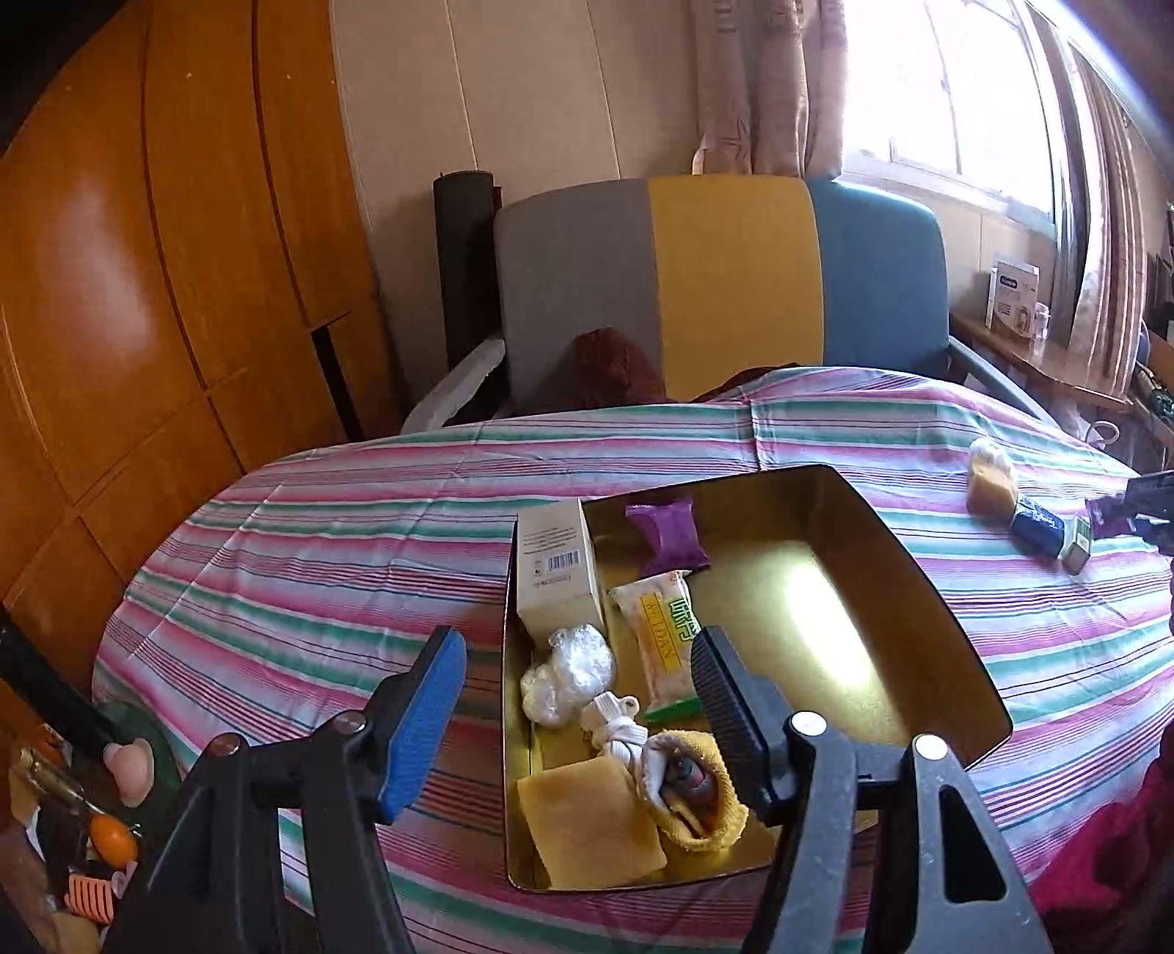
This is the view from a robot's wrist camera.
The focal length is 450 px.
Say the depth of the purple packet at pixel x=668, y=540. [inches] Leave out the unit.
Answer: 13.3
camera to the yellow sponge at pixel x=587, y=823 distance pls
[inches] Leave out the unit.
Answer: 6.9
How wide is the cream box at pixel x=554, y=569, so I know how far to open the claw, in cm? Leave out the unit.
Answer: 5.5
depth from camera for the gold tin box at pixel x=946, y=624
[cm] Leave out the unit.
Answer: 21.0
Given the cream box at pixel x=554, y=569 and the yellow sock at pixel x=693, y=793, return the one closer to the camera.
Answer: yellow sock
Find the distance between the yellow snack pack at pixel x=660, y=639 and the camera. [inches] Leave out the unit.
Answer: 10.9
